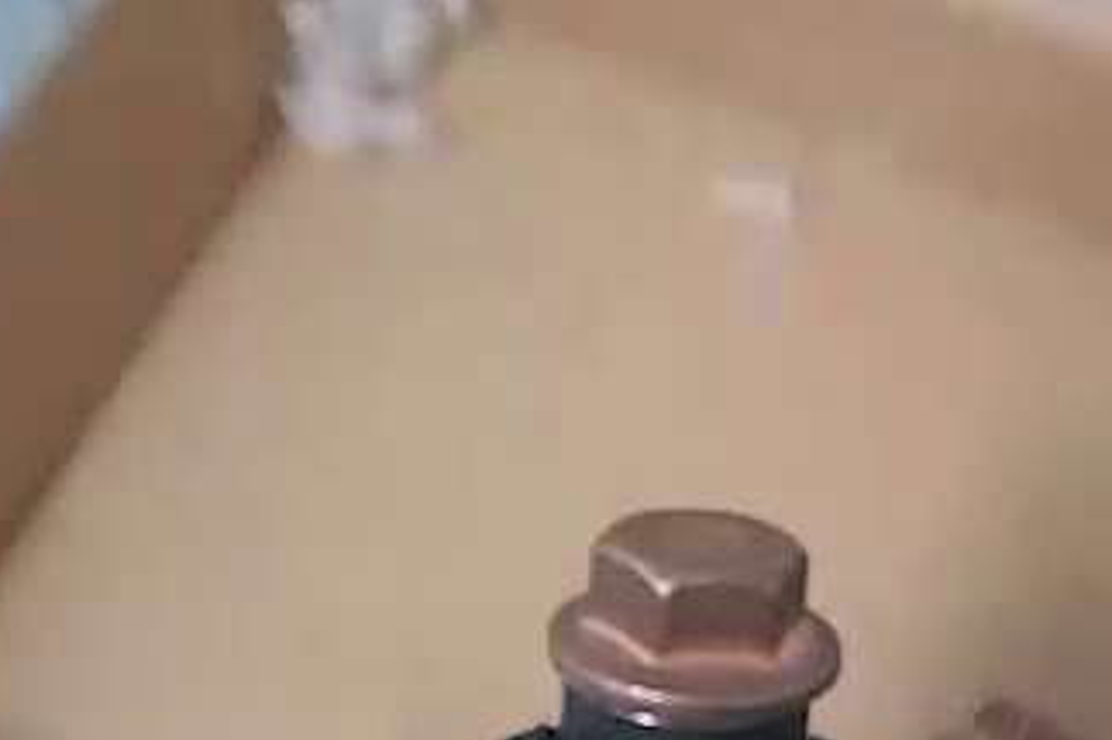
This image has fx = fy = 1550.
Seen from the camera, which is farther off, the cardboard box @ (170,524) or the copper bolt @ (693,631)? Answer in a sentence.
The cardboard box is the more distant one.
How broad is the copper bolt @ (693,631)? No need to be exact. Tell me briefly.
Just about 19 millimetres.
